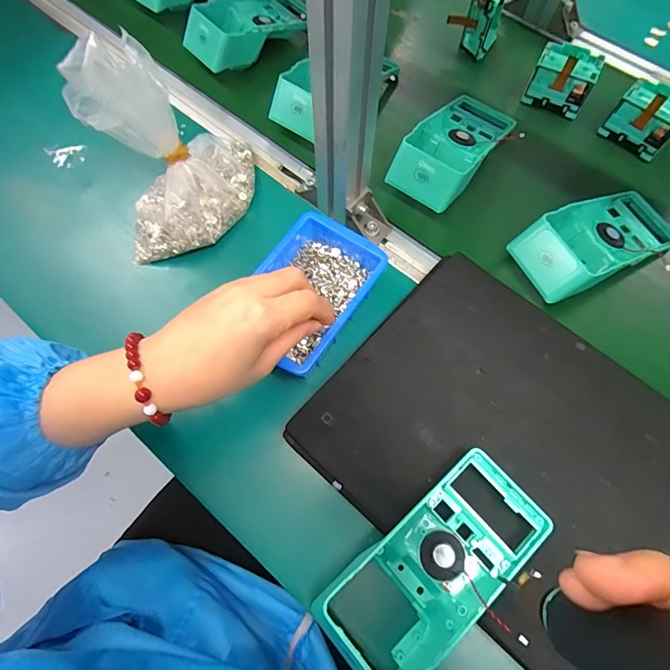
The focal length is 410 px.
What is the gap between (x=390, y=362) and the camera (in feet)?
1.23

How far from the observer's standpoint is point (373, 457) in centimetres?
35.3

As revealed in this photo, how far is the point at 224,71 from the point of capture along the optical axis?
549 millimetres

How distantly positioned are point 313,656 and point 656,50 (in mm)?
868

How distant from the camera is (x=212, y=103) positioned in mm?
548

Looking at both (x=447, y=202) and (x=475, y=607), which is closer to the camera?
(x=475, y=607)

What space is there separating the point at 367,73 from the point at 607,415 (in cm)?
34.8

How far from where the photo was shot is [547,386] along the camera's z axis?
0.37 meters

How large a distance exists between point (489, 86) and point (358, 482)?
0.60m

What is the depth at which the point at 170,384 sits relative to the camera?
0.27 meters

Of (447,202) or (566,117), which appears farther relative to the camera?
(566,117)

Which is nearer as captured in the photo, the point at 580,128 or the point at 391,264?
the point at 391,264

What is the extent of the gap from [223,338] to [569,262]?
1.100 ft

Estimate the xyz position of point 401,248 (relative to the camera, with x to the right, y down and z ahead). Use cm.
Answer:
(7.4, -9.7, 45.8)

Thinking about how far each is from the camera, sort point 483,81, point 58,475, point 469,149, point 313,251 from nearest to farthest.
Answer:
point 58,475
point 313,251
point 469,149
point 483,81

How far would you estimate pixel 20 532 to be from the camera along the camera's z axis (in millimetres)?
901

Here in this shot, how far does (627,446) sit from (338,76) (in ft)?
1.25

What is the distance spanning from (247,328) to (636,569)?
0.721 feet

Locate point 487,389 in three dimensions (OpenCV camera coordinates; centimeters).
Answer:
(13.8, 4.9, 37.0)

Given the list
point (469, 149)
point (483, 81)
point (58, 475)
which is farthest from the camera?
point (483, 81)

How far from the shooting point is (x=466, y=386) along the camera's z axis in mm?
370

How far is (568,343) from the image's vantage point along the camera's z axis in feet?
1.25

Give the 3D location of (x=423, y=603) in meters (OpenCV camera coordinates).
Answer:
(0.070, 0.214, 0.325)
